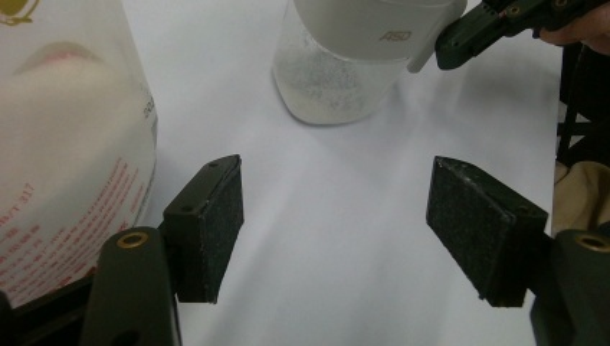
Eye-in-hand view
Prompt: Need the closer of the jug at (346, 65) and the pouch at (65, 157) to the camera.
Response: the pouch

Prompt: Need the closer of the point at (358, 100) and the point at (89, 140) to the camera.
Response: the point at (89, 140)

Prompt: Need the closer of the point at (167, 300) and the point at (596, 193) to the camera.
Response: the point at (167, 300)

